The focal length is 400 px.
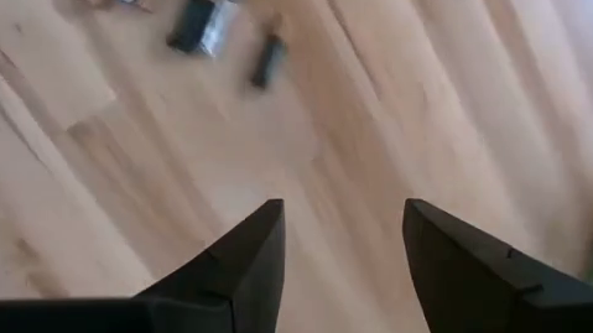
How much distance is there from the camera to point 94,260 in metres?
0.24

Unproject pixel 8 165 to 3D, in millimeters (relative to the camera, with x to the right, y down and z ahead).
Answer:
(-159, -1, 227)

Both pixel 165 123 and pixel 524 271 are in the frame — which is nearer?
pixel 524 271

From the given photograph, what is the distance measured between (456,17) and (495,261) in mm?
222

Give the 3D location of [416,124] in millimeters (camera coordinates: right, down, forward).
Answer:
(78, -27, 257)

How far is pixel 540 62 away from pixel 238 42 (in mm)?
201

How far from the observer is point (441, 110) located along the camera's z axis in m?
0.26

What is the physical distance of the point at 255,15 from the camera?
0.761 ft

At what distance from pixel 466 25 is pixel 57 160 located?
0.26 metres

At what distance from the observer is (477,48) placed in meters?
0.25

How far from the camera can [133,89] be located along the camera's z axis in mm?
229

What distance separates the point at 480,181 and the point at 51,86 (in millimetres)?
270

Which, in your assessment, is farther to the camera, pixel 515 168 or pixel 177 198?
pixel 515 168

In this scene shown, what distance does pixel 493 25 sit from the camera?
25.3cm

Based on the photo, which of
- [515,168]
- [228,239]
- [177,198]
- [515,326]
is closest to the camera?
[515,326]

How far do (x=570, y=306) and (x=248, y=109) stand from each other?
205 millimetres

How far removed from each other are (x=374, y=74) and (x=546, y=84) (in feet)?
0.41

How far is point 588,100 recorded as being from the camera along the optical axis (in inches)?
10.69

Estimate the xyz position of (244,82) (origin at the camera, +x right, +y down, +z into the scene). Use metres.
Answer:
(-0.030, -0.050, 0.238)

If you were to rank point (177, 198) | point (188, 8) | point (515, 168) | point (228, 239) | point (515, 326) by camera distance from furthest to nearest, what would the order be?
point (515, 168) → point (177, 198) → point (188, 8) → point (228, 239) → point (515, 326)

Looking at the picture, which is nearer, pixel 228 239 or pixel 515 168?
pixel 228 239

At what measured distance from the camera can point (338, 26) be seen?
240 mm

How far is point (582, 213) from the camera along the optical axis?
286 mm
